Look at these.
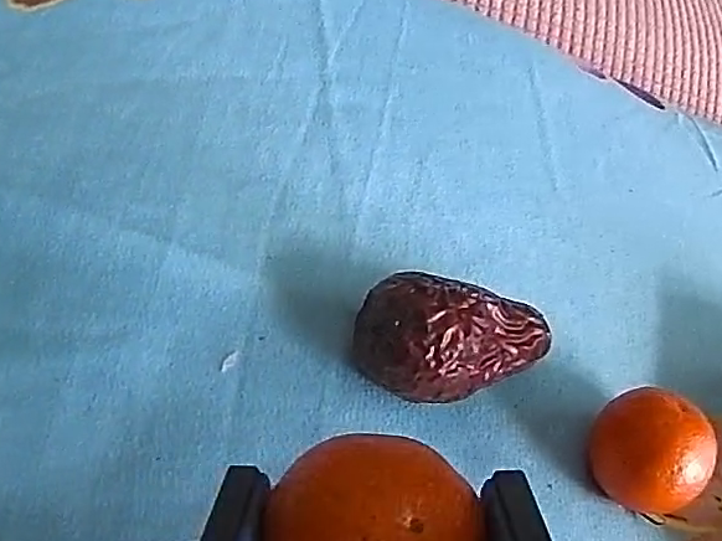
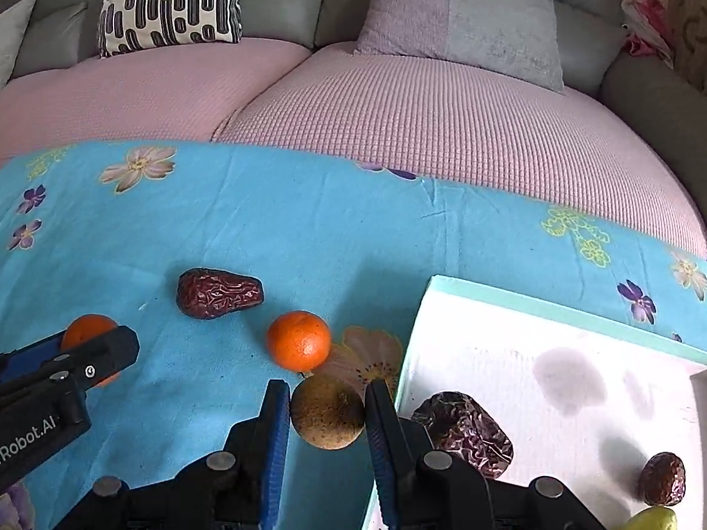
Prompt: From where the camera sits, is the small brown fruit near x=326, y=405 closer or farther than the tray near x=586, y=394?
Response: closer

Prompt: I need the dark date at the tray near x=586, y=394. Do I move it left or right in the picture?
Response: right

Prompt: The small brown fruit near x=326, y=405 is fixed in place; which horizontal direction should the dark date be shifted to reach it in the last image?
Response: right

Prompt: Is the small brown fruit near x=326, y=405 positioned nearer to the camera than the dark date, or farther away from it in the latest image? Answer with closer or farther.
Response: closer

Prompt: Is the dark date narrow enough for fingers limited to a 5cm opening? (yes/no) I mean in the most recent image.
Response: yes

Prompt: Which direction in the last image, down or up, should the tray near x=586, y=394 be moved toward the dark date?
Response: up

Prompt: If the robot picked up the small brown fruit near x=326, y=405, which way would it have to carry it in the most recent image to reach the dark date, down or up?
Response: up

